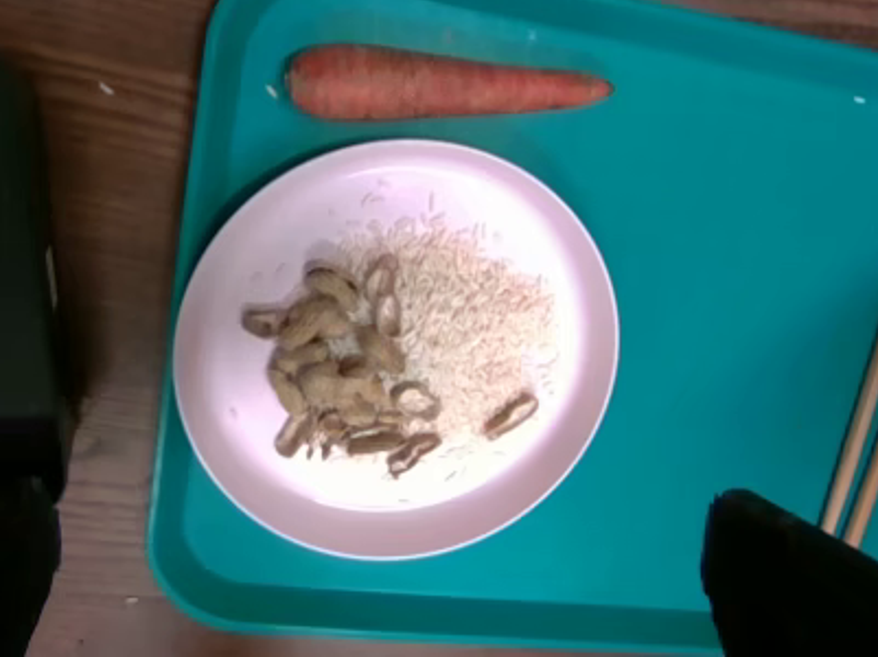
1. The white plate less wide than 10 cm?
No
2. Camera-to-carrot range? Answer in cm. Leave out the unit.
25.8
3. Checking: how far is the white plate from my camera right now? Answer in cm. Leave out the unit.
28.7
